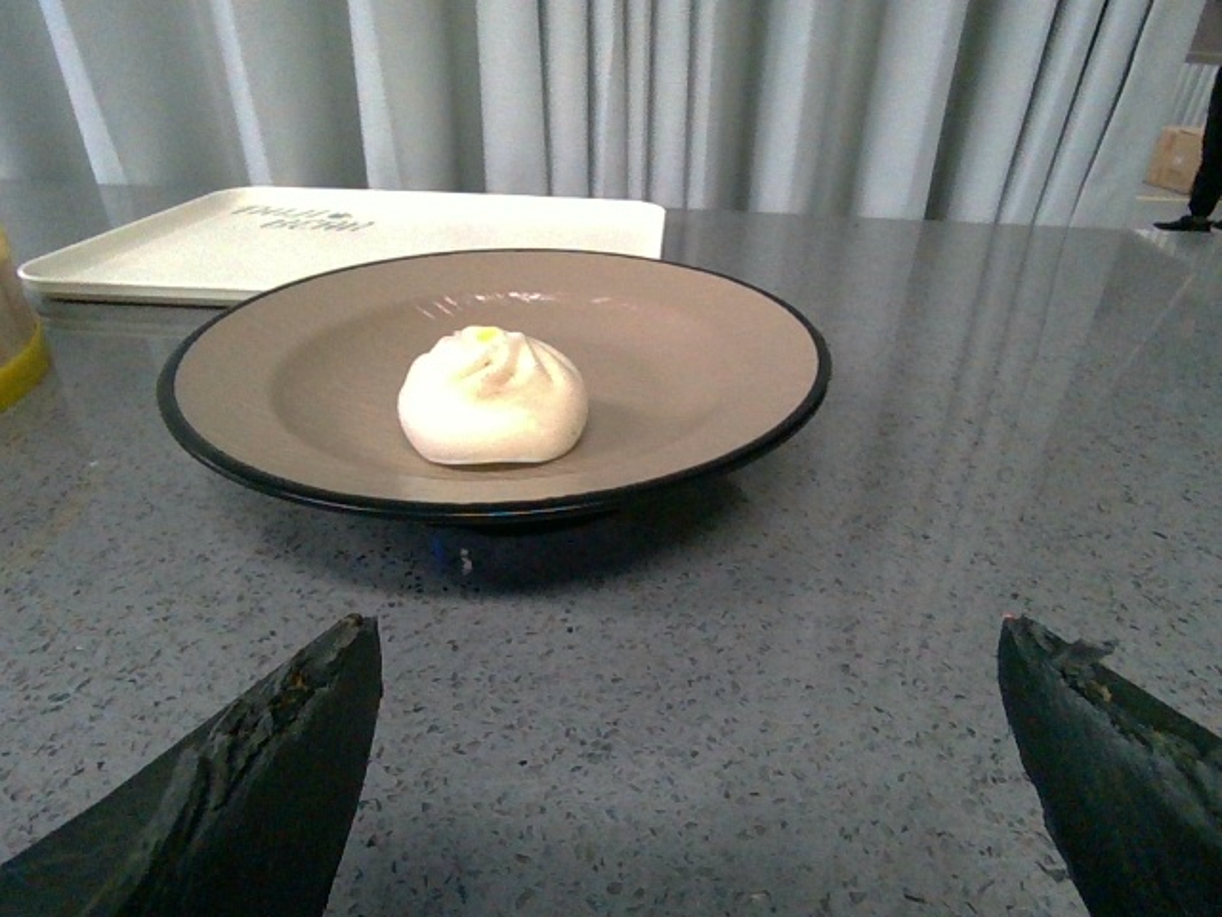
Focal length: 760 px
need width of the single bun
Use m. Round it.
0.06 m.

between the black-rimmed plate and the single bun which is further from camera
The black-rimmed plate.

